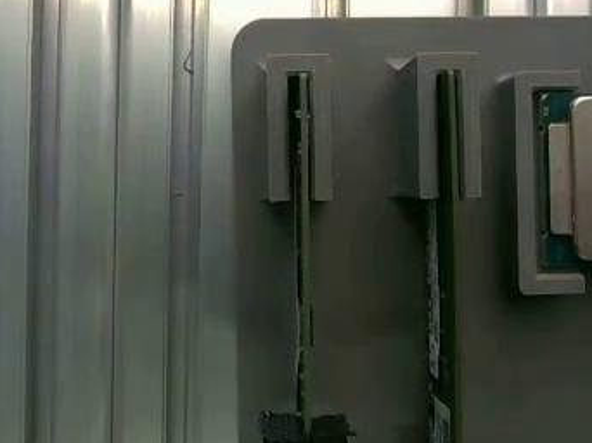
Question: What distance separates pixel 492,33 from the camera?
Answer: 188 millimeters.

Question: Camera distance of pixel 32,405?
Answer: 191 millimeters.

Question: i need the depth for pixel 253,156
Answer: 185 millimeters.

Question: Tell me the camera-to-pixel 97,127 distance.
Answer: 188 millimeters.

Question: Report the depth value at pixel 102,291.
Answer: 190 millimeters.

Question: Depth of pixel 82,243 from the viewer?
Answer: 190 millimeters.

